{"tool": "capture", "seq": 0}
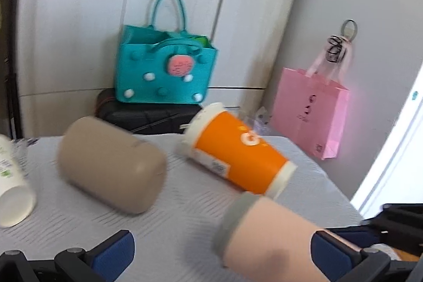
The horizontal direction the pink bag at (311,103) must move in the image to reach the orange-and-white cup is left.
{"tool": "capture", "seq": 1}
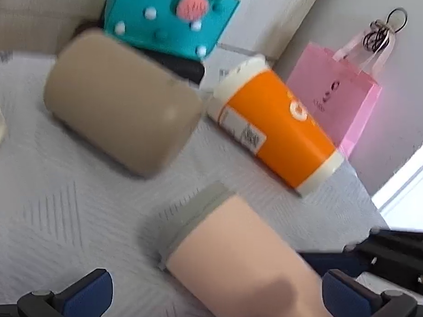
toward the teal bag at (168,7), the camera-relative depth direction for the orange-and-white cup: farther
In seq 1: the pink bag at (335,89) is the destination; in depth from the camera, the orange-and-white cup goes farther
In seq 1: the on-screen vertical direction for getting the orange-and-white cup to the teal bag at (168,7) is up
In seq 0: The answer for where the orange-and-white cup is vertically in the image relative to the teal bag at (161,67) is down.
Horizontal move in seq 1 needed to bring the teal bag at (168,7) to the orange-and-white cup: right.
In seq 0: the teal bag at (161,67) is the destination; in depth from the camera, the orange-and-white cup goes farther
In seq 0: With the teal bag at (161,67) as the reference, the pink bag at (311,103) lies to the right in the picture.
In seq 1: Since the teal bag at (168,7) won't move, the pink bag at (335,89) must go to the left in the image to meet it.
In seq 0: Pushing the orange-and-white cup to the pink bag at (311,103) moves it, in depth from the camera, farther
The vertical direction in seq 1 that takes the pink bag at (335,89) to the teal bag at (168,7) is up.
